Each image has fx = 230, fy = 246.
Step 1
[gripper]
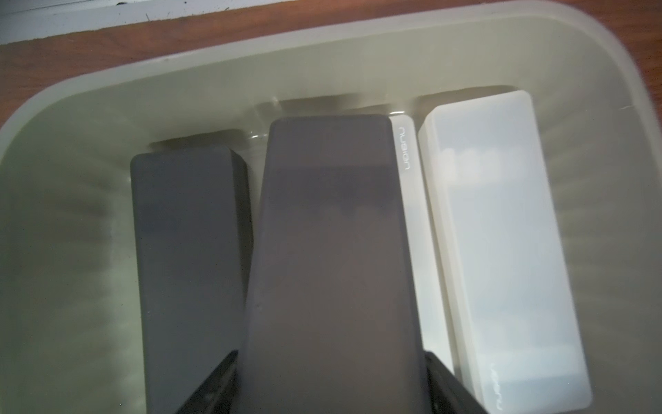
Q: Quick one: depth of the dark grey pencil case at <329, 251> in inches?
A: 4 inches.
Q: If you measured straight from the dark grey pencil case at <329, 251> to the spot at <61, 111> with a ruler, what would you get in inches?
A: 6 inches.
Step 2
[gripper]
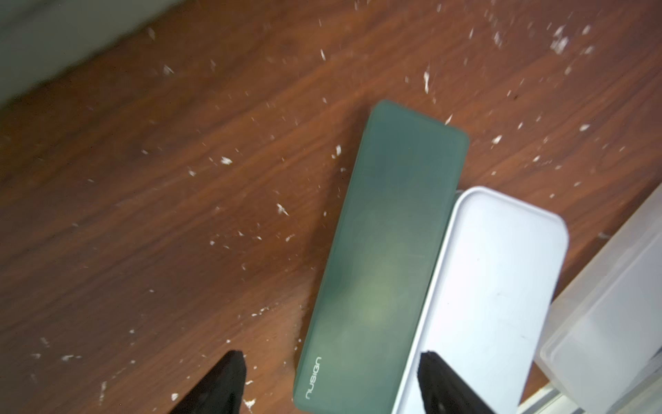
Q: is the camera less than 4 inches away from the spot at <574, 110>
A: No.
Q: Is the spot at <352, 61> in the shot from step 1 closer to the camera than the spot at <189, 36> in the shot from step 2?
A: Yes.
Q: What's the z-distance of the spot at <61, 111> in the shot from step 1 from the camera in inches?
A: 5 inches.
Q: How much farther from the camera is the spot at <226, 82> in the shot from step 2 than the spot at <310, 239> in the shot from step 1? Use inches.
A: 3 inches.
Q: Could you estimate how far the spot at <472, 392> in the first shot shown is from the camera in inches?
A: 6 inches.
